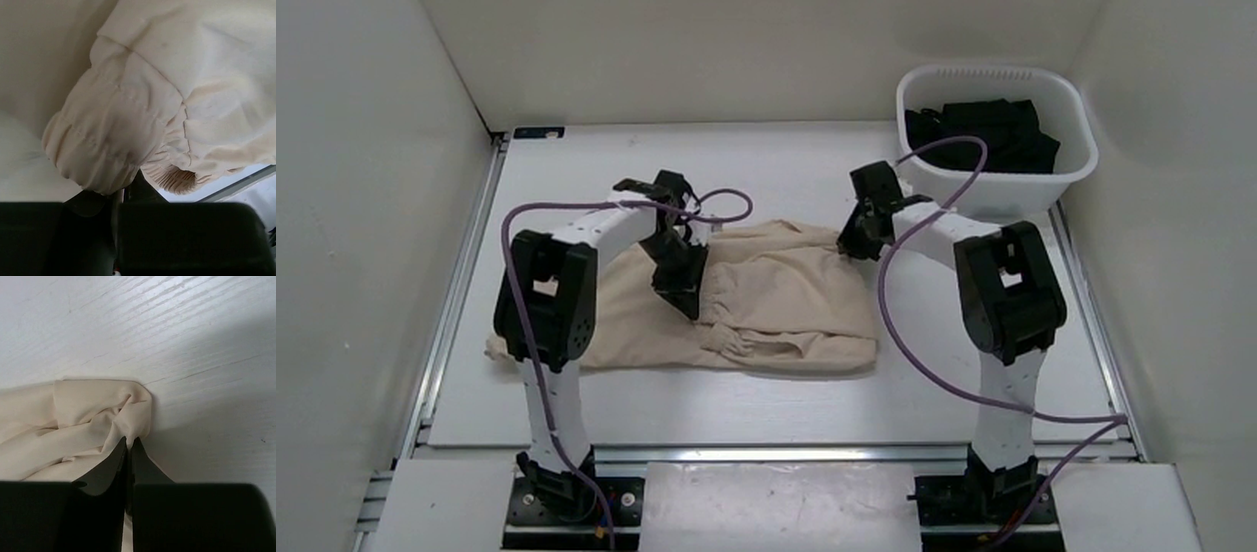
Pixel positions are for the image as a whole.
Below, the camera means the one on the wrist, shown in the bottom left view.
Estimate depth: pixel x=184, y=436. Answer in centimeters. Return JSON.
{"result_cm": 13.0}
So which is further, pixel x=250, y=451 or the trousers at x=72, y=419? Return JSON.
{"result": "trousers at x=72, y=419"}
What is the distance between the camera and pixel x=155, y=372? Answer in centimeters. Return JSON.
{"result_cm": 12.2}
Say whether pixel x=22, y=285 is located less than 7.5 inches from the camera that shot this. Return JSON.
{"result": true}
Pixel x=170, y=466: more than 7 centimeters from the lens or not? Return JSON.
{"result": true}
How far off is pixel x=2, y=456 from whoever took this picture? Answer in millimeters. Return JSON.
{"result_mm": 179}
